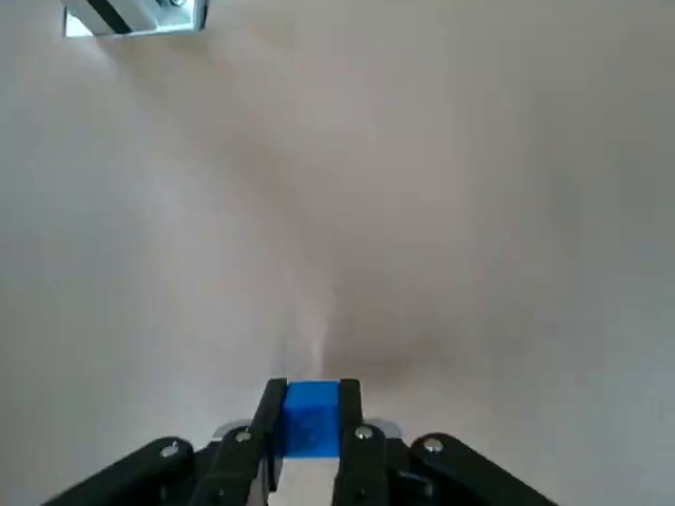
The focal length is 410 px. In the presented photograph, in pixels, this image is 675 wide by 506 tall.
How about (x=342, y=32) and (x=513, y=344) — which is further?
(x=342, y=32)

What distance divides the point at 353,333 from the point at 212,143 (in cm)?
11.9

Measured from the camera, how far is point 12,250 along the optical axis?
20.7 centimetres

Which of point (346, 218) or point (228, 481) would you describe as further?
point (346, 218)

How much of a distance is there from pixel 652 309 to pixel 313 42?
0.204m

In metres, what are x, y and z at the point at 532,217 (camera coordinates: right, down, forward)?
(0.088, -0.017, 0.186)

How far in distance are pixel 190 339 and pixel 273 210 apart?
0.238ft

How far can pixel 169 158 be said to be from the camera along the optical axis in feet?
0.686

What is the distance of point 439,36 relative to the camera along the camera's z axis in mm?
208

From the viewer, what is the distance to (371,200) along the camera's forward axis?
19.5 cm

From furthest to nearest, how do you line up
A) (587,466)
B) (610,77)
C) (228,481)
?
(610,77), (587,466), (228,481)

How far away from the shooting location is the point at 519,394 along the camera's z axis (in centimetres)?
17.2

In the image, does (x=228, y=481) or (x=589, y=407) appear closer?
(x=228, y=481)

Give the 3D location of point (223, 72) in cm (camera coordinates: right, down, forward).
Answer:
(-6.2, -9.7, 21.6)

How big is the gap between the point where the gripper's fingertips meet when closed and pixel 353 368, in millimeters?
30

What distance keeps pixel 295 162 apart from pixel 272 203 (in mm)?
24

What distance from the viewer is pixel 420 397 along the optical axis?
0.176 meters

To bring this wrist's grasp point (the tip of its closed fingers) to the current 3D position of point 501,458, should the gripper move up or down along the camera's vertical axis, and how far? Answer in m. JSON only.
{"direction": "down", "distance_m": 0.030}

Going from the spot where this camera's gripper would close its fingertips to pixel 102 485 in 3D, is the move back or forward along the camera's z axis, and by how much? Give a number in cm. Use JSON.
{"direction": "back", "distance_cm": 6.5}

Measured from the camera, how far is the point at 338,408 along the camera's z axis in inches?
5.13

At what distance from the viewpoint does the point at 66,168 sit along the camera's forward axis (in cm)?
21.3

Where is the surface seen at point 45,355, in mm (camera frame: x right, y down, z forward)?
(-141, 49, 195)

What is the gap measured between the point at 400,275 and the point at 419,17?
136mm

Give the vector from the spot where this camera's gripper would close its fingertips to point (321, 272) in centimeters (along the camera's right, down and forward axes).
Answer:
(0.0, -4.6, 3.5)

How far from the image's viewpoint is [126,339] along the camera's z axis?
19.3cm

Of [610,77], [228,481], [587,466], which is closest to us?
[228,481]

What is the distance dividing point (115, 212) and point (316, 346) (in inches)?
4.84
